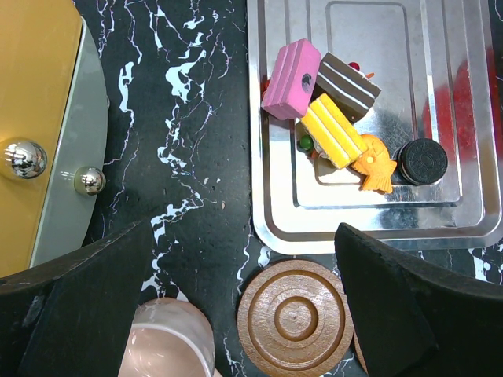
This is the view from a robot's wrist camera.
- Of the gripper's right or left sides in the wrist camera view, which one has the yellow sweet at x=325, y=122?
- Right.
- Which direction, right or left, in the camera's frame, would you tell someone to slide the gripper so it sits level with the yellow sweet side to side?
- Right.
